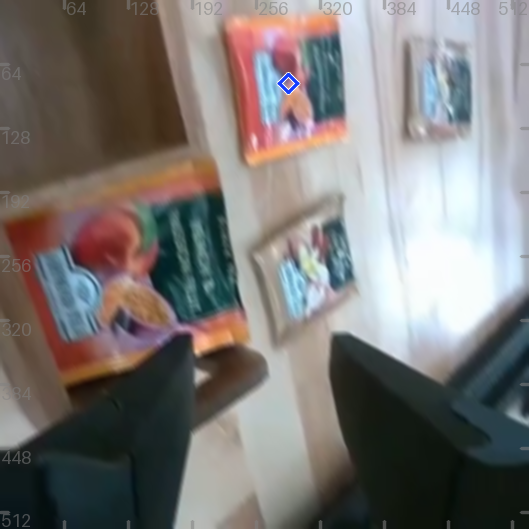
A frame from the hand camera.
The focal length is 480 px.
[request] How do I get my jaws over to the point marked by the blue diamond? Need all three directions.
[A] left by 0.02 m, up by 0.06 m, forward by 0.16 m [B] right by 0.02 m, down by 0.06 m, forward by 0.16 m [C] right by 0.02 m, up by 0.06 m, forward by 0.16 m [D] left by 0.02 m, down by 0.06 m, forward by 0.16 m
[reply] C
